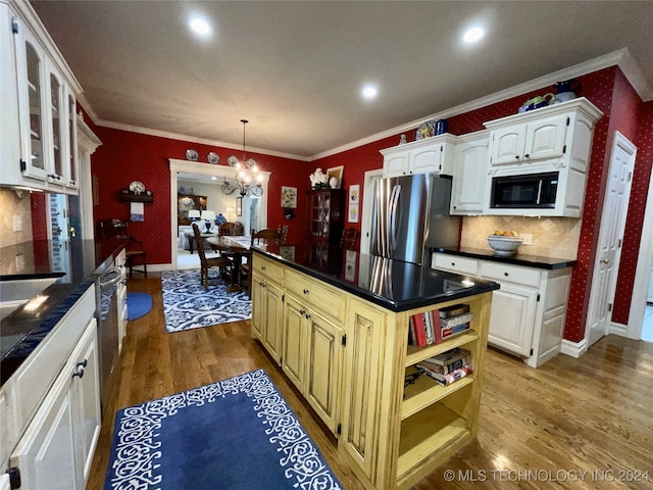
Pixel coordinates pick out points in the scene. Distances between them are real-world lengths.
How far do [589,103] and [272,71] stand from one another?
283cm

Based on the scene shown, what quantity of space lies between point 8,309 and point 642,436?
332cm

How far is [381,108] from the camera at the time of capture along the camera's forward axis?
374 cm

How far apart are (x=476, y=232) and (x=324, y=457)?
118 inches

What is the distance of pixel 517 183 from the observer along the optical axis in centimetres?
269

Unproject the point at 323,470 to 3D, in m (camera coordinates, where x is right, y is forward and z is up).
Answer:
(-0.01, 1.37, -1.10)

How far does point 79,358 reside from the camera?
1087 mm

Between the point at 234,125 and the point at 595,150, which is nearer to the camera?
the point at 595,150

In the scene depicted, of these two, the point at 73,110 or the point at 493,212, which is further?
the point at 493,212

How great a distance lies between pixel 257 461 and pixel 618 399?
253 cm

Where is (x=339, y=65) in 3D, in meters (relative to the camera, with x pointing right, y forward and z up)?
(0.12, 2.72, 1.74)

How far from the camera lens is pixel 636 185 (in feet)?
9.93

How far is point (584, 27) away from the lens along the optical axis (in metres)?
2.06

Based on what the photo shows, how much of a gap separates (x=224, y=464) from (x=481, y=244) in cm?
330

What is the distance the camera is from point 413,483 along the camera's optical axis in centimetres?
133

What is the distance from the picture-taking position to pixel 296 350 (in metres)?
1.86

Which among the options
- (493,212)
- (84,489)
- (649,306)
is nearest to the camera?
(84,489)

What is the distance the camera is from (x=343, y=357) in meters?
1.40

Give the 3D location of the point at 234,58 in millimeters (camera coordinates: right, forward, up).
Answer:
(-871, 2643, 1756)

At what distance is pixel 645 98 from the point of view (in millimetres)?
2885

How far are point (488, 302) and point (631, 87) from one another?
9.75 ft

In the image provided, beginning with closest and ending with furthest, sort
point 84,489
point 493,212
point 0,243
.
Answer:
point 84,489
point 0,243
point 493,212

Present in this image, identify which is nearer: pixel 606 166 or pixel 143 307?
pixel 606 166
